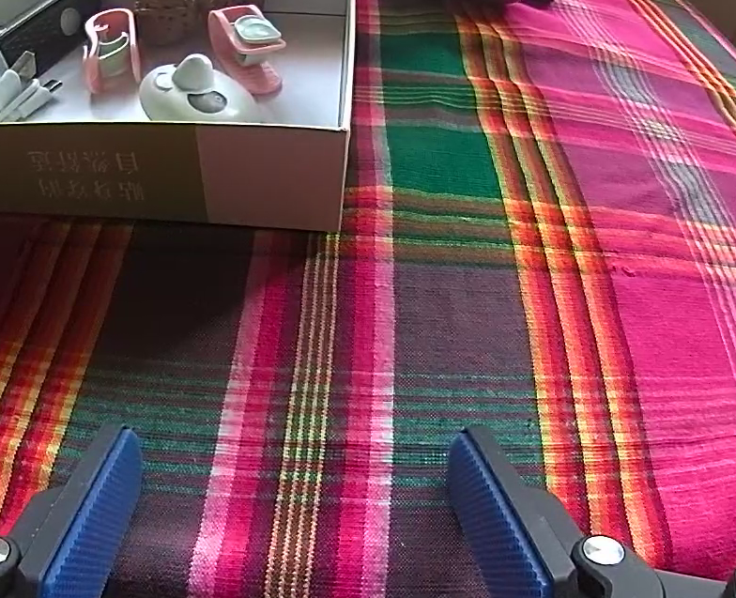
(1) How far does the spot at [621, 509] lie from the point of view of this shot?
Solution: 12.2 cm
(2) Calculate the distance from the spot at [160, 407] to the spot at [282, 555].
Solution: 4.5 cm
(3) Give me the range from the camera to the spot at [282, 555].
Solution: 10.9 cm
